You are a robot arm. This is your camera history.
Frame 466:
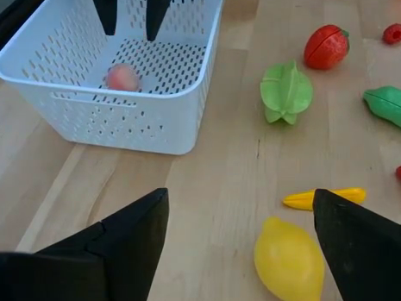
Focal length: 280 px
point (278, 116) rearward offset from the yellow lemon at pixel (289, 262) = 8 cm
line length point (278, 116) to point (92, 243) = 22 cm
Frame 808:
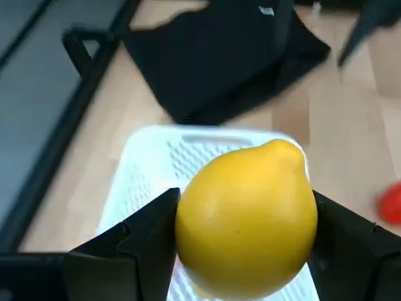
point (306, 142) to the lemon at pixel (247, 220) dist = 28 cm
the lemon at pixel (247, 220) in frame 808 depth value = 7 cm
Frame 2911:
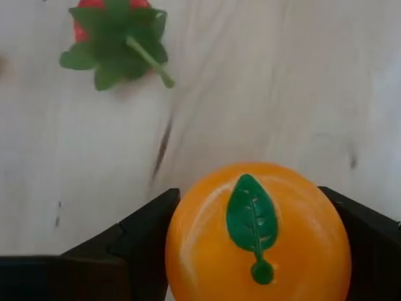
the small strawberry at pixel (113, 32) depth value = 9 cm
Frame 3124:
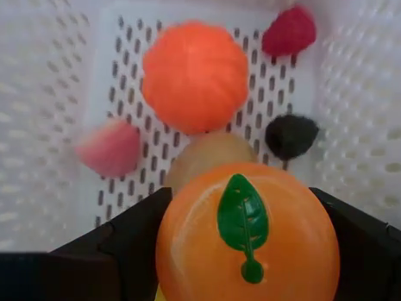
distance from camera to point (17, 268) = 4 cm
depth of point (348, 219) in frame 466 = 8 cm
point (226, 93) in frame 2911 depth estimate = 12 cm
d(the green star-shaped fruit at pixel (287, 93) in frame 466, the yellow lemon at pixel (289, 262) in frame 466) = 14 cm
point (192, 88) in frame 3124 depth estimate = 12 cm
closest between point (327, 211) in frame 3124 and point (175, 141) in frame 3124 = point (327, 211) in frame 3124
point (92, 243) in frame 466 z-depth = 6 cm
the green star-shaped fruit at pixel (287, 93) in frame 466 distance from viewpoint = 24 cm
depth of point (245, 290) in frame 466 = 19 cm
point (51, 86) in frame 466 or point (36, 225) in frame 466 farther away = point (36, 225) in frame 466
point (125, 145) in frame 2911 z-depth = 12 cm
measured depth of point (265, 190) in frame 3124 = 7 cm
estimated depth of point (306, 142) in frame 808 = 33 cm
